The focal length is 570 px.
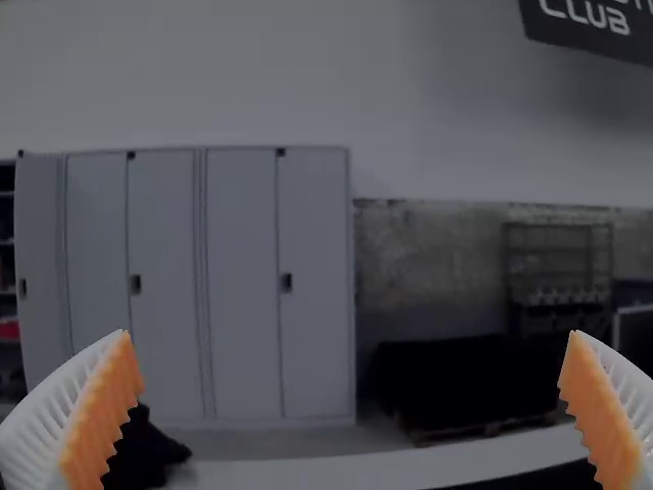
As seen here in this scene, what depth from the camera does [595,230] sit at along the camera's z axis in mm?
4424

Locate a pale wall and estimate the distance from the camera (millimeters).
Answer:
(204,70), 3437 millimeters

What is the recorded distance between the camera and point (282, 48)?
11.573 ft

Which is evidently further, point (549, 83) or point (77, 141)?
point (549, 83)

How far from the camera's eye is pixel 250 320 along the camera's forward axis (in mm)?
3560

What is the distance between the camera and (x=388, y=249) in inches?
165.86

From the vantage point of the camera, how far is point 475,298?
4.330m

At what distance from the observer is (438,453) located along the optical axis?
1231mm

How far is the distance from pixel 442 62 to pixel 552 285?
199.2 cm

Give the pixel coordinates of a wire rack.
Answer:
[555, 250]

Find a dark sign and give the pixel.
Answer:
[578,20]

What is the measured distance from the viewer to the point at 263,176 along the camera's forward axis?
3536 millimetres

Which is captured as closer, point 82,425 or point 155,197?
point 82,425

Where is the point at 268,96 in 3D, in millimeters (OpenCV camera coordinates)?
(-577, -1048, 3560)

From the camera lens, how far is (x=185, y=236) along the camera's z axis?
136.31 inches

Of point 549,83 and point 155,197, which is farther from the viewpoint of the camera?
point 549,83

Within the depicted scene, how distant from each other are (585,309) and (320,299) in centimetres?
216.7

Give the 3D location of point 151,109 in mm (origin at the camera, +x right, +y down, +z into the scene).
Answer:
(-1360, -966, 3407)

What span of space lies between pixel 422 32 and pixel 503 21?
2.582 feet

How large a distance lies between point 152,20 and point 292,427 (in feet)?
9.647
